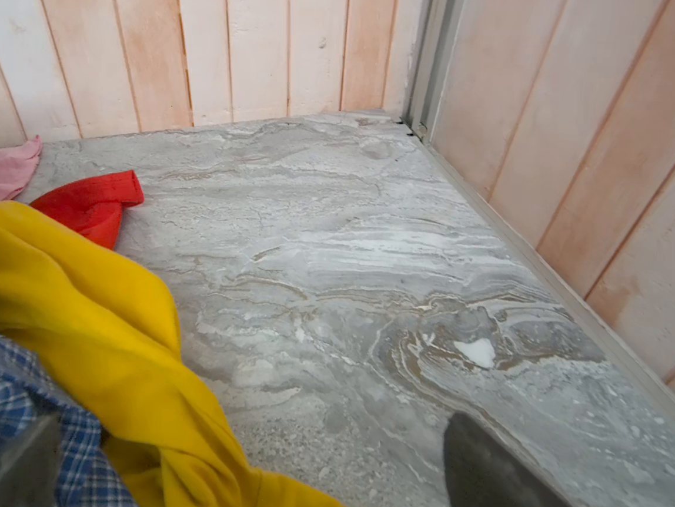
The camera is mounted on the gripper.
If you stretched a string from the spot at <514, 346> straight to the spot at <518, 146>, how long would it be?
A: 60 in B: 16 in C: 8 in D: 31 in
C
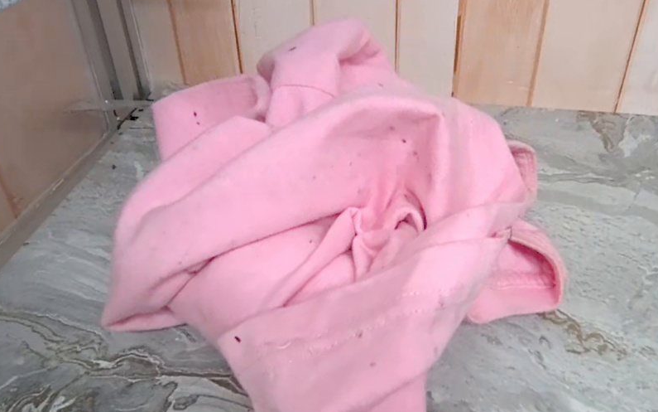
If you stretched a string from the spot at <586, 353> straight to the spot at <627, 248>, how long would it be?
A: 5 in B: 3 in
B
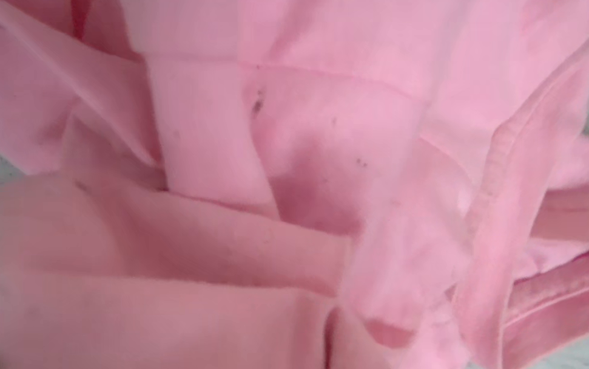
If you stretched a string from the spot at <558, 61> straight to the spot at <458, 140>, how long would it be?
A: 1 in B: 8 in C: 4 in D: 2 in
D
